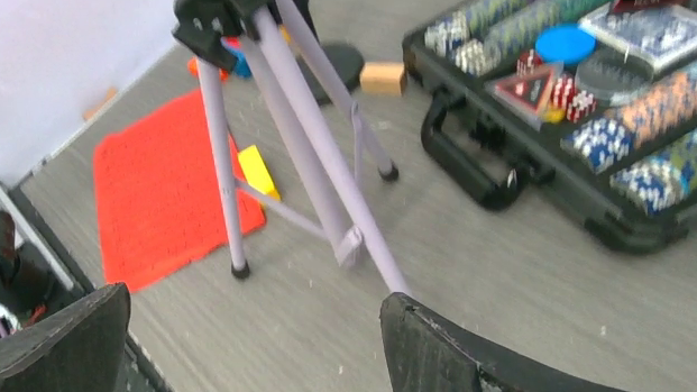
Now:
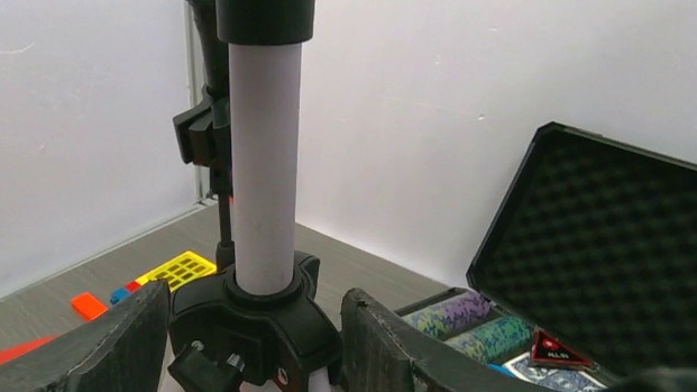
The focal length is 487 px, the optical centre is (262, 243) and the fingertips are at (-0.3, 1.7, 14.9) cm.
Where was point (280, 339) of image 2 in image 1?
[232, 3]
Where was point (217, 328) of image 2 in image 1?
[201, 6]
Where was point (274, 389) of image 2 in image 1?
[244, 37]
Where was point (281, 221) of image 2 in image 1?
out of view
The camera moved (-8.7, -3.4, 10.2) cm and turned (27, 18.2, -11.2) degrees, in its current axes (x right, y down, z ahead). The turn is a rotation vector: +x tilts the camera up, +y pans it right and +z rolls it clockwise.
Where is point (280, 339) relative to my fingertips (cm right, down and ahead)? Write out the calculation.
In image 1: (232, 3)
Lens distortion: small
Corrected for the turn = (232, 3) rotated by (-27, -18.2, 11.2) degrees = (103, 228)
Disparity in x = 103 - 280 = -177 px
Pixels from centre = 103 - 262 = -159 px
Depth = (focal length × move right - pixels from centre × move ahead) / disparity = (487 × (-8.7) - (-159) × 10.2) / (-177) = (-4236.9 - (-1621.8)) / (-177) = -2615.1 / (-177) = 14.8 cm
Right of the camera = (x - centre x) × depth / focal length = (280 - 262) × 14.8 / 487 = 0.5 cm
Down from the camera = (y - centre y) × depth / focal length = (339 - 243) × 14.8 / 487 = 2.9 cm
From the fingertips = (right, down, depth) - fingertips = (0.5, 2.9, 14.8) - (-0.3, 1.7, 14.9) = (0.8, 1.2, -0.1) cm
Between the fingers? yes
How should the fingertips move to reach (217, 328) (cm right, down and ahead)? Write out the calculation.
In image 1: (201, 6)
Lens distortion: small
Corrected for the turn = (201, 6) rotated by (-27, -18.2, 11.2) degrees = (72, 222)
Disparity in x = 72 - 217 = -145 px
Pixels from centre = 72 - 262 = -190 px
Depth = (focal length × move right - pixels from centre × move ahead) / disparity = (487 × (-8.7) - (-190) × 10.2) / (-145) = (-4236.9 - (-1938)) / (-145) = -2298.9 / (-145) = 15.9 cm
Right of the camera = (x - centre x) × depth / focal length = (217 - 262) × 15.9 / 487 = -1.5 cm
Down from the camera = (y - centre y) × depth / focal length = (328 - 243) × 15.9 / 487 = 2.8 cm
From the fingertips = (right, down, depth) - fingertips = (-1.5, 2.8, 15.9) - (-0.3, 1.7, 14.9) = (-1.2, 1.1, 1.0) cm
Between the fingers? maybe
